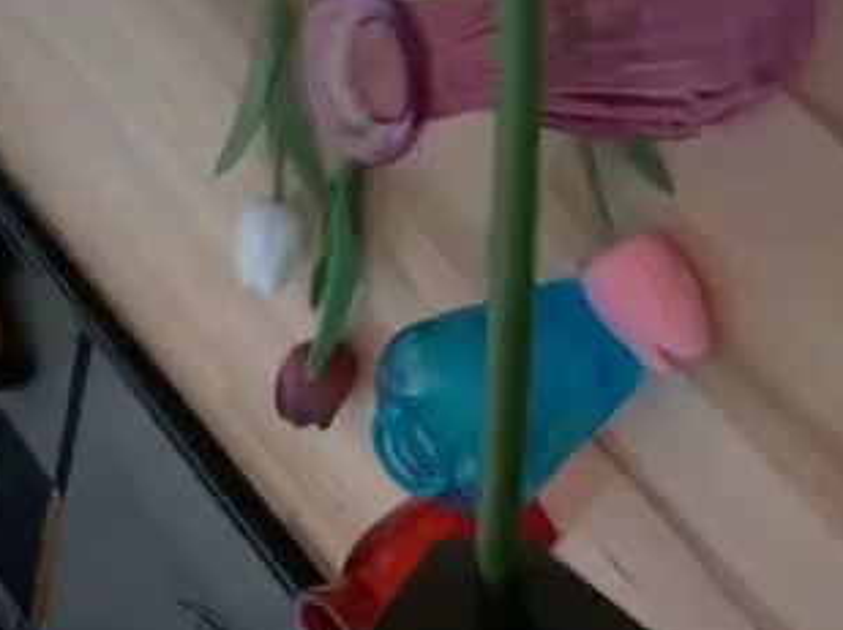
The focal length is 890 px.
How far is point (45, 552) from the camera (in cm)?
369.7
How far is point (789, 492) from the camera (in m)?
0.306
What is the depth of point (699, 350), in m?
0.293
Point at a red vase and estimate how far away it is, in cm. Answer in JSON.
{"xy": [342, 606], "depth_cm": 34.5}
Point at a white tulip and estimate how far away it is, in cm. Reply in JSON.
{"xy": [268, 233], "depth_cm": 40.7}
